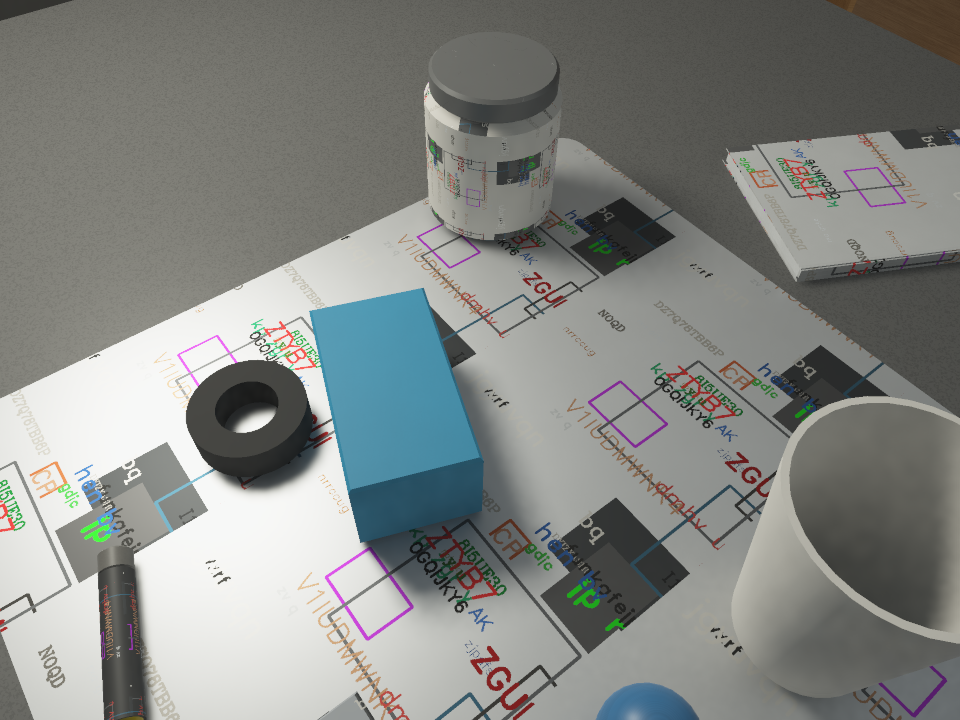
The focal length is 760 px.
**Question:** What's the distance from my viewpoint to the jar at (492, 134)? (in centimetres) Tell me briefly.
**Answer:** Estimated at 42.8 centimetres.

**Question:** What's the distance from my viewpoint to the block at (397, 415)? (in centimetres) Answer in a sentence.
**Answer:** It's about 35.0 centimetres away.

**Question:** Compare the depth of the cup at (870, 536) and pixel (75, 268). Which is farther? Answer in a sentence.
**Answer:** Pixel (75, 268) is more distant.

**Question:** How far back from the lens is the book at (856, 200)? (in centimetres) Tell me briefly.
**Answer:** 51.2 centimetres.

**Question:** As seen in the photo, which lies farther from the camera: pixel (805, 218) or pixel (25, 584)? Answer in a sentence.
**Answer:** Pixel (805, 218) sits farther back.

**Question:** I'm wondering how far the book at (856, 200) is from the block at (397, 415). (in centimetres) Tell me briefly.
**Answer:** Best guess: 35.9 centimetres.

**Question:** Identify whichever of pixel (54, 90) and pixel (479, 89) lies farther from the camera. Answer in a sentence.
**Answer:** The farther one is pixel (54, 90).

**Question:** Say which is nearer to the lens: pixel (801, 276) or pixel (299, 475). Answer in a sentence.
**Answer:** It's pixel (299, 475).

